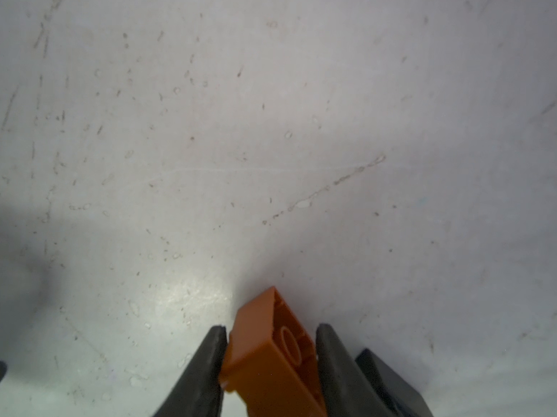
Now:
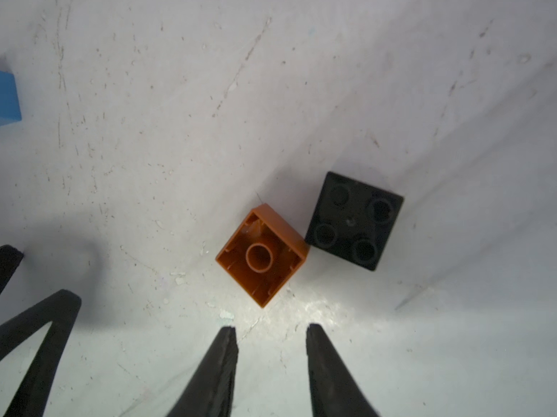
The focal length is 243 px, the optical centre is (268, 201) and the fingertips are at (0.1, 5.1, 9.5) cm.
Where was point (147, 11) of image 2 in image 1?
[227, 37]
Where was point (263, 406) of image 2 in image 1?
out of view
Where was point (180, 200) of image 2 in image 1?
[175, 294]
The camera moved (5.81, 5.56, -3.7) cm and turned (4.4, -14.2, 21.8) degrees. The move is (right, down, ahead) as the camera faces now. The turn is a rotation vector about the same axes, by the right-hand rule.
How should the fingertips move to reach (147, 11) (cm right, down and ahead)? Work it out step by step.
Same point in image 1: (227, 37)
Lens distortion: small
With the camera's turn undone = (227, 37) rotated by (-4.4, 14.2, -21.8) degrees = (237, 82)
Shift in x = 237 - 147 = 90 px
Pixels from centre = 237 - 268 = -31 px
Depth = (focal length * move right - pixels from centre * move ahead) / shift = (243 * 5.81 - (-31) * (-3.7)) / 90 = (1411.83 - 114.7) / 90 = 1297.13 / 90 = 14.4 cm
Right of the camera ≈ -7.2 cm
Down from the camera ≈ -10.5 cm
Offset = (right, down, depth) - fingertips = (-7.2, -10.5, 14.4) - (0.1, 5.1, 9.5) = (-7.3, -15.6, 4.9) cm
Between the fingers? no
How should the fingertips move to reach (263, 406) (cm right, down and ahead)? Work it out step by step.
Same point in image 1: out of view, so can't triangulate
Estimated depth ≈ 14.7 cm
Right of the camera ≈ -0.3 cm
Down from the camera ≈ 11.6 cm
Offset = (right, down, depth) - fingertips = (-0.3, 11.6, 14.7) - (0.1, 5.1, 9.5) = (-0.4, 6.5, 5.2) cm
Between the fingers? no
